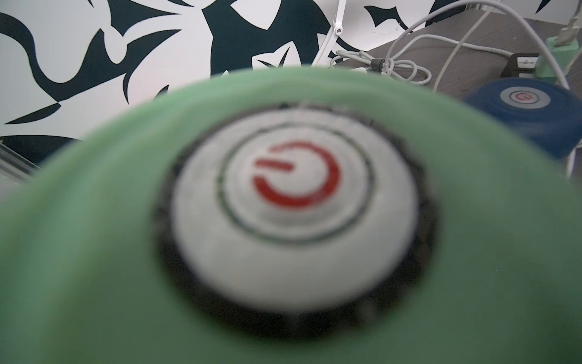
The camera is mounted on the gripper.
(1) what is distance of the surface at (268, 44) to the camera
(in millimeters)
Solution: Roughly 482 millimeters.
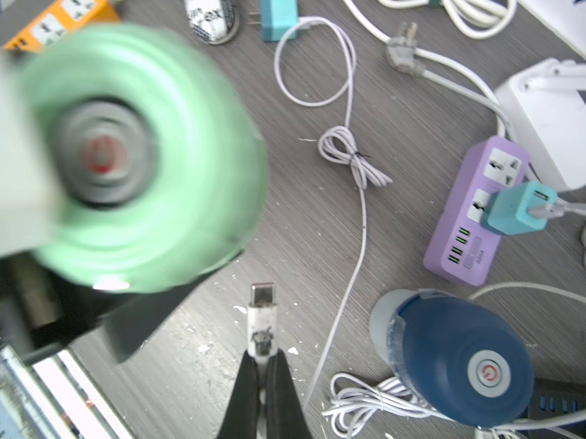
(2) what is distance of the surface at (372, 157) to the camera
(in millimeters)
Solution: Roughly 322 millimeters.
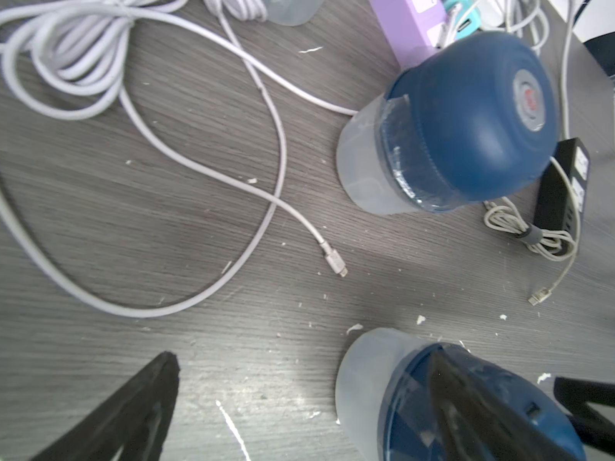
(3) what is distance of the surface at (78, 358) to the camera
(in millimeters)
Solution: Roughly 127 millimeters.
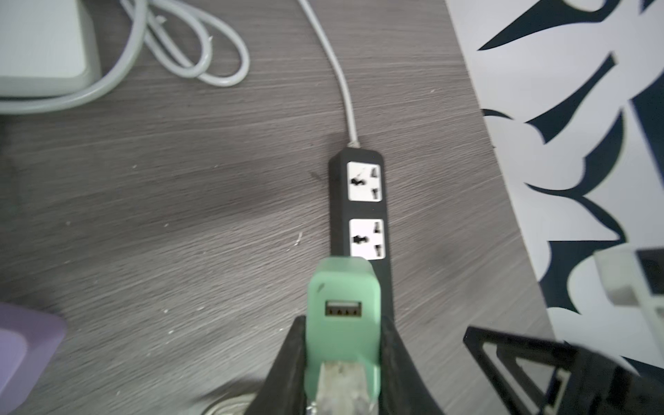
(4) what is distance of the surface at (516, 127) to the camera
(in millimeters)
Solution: Roughly 392 millimeters.
